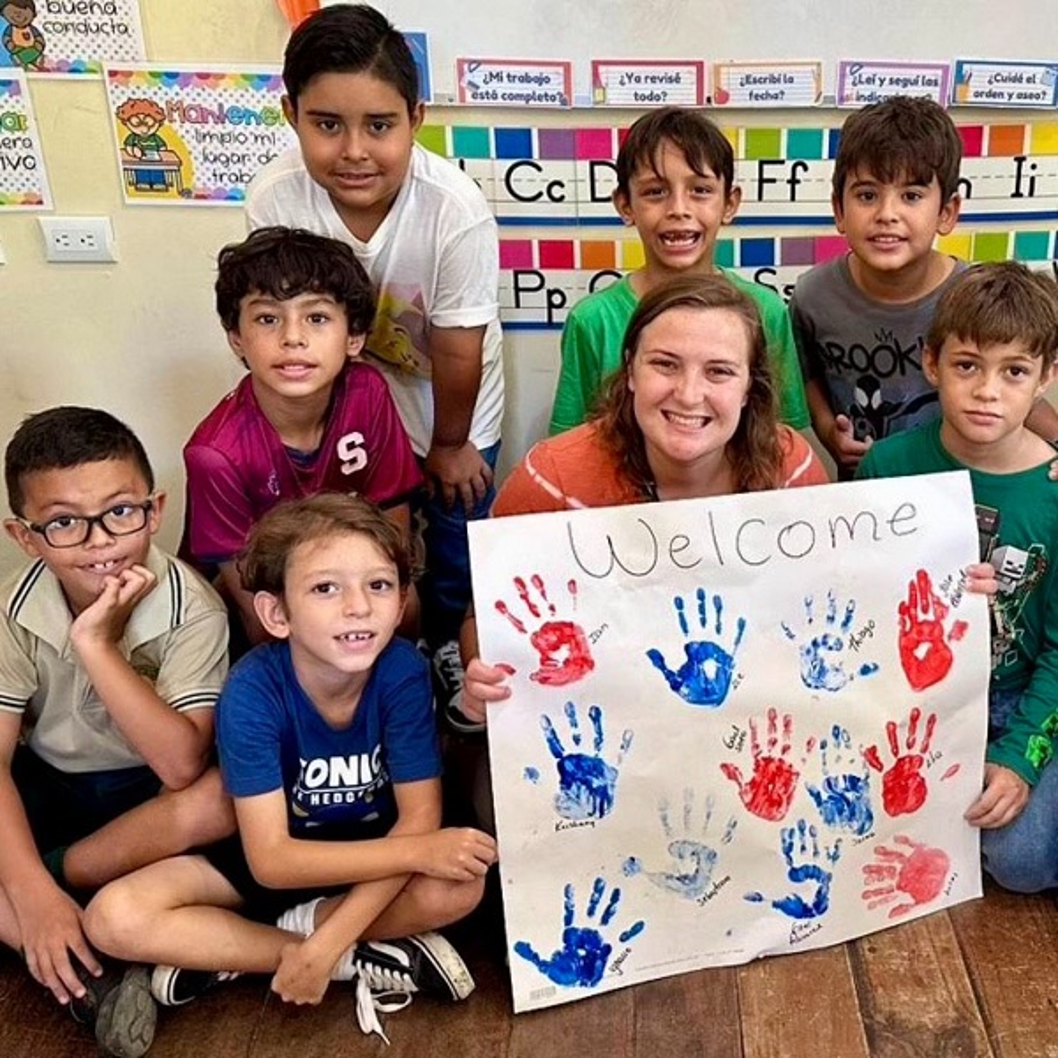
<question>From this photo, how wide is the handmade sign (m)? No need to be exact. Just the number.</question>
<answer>0.6</answer>
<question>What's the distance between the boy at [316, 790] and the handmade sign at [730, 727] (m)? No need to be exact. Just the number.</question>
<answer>0.5</answer>
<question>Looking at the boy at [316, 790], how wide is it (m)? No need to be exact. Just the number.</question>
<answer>0.3</answer>
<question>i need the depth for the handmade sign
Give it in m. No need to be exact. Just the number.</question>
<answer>1.9</answer>
